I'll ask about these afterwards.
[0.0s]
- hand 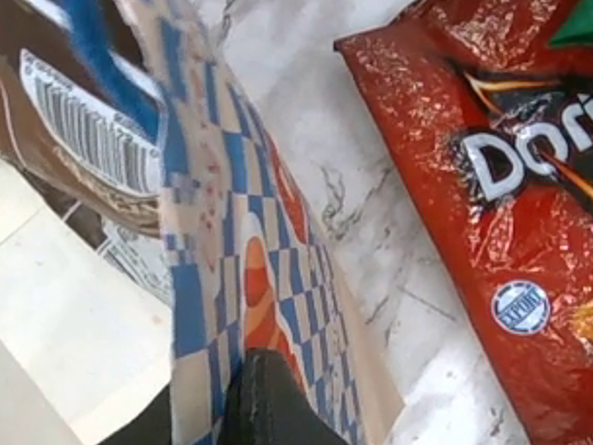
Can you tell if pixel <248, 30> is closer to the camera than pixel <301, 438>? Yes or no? no
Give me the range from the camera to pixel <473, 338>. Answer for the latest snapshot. The distance from the camera to pixel <473, 338> is 14.6 in.
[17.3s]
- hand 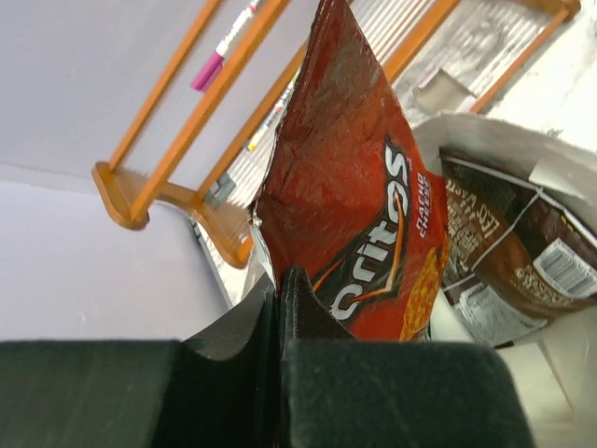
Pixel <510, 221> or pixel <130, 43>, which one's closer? Between pixel <130, 43> and pixel <510, 221>, the one more in the foreground is pixel <510, 221>.
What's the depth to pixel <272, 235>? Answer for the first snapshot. Pixel <272, 235> is at a depth of 6.5 in.
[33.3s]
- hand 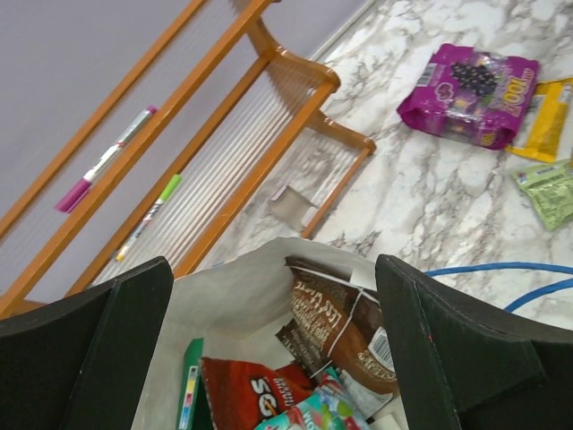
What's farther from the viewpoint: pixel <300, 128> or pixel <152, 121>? Comparing how far pixel <300, 128> and pixel <152, 121> are from the camera, the farther is pixel <300, 128>.
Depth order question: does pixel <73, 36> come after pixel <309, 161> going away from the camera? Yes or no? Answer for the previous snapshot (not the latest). yes
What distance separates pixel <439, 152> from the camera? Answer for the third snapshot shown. The distance between the camera and pixel <439, 152> comes out to 21.9 in.
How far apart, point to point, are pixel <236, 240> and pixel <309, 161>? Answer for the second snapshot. The vector from pixel <236, 240> to pixel <309, 161> has a length of 14.5 in.
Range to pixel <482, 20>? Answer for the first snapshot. The depth at pixel <482, 20> is 13.7 in.
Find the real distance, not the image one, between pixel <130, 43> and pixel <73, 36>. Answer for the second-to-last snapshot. Measured in 3D, the distance from pixel <130, 43> to pixel <73, 36> is 2.6 in.
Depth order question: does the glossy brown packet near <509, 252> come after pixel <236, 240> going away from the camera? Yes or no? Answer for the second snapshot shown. no
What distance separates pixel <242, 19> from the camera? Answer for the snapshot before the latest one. Pixel <242, 19> lies at roughly 12.7 in from the camera.
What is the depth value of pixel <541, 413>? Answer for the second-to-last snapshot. The z-distance from the camera to pixel <541, 413> is 15.4 in.
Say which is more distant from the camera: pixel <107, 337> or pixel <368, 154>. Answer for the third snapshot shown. Between pixel <107, 337> and pixel <368, 154>, the more distant from the lens is pixel <368, 154>.
